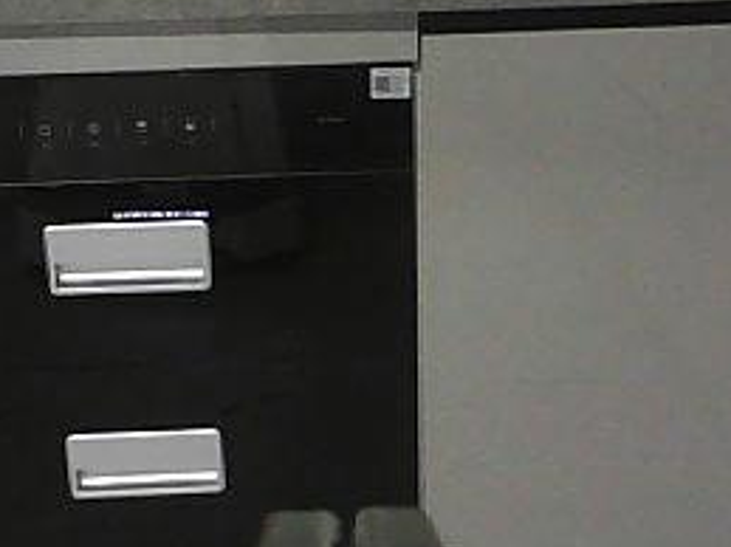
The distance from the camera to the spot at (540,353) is 146.1 centimeters.
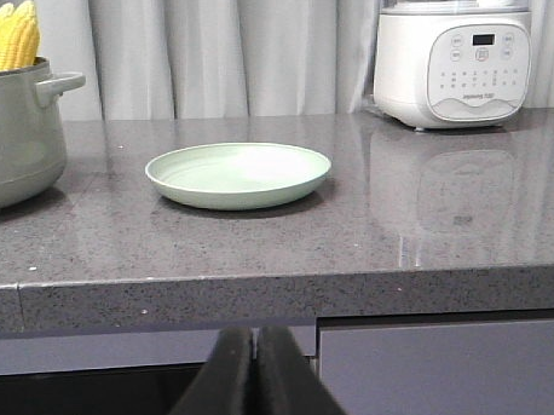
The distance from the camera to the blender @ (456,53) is 83.1 centimeters.
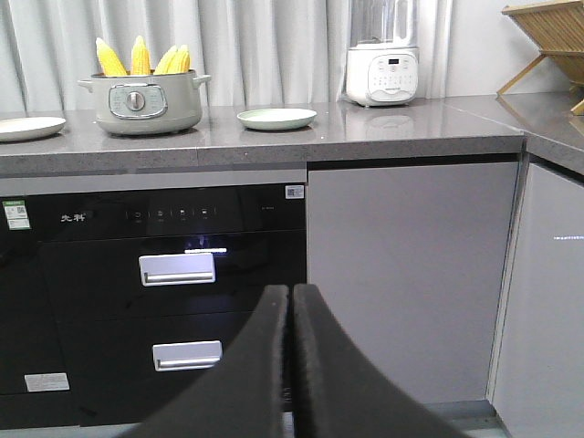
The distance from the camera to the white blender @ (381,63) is 129.1 centimeters.
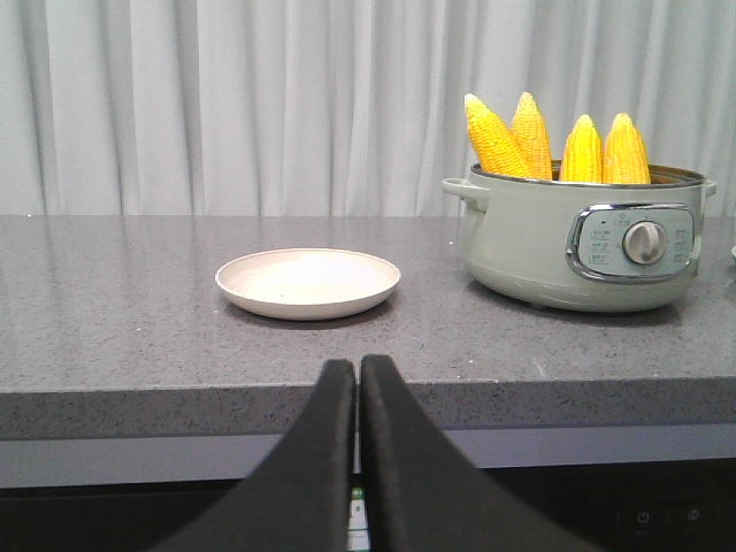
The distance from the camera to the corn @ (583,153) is 68.2 centimeters.
